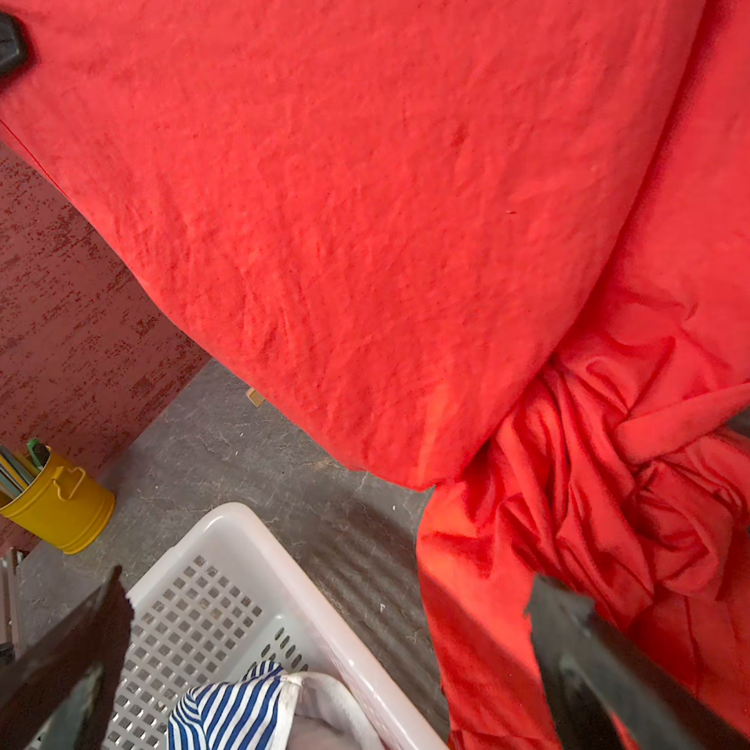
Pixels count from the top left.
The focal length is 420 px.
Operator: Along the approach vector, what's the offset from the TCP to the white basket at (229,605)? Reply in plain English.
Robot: The white basket at (229,605): 16.7cm.
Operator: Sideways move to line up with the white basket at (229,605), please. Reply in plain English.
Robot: 8.1cm left, roughly.
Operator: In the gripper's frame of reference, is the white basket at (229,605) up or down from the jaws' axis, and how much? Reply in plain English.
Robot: Move 23.3cm down.
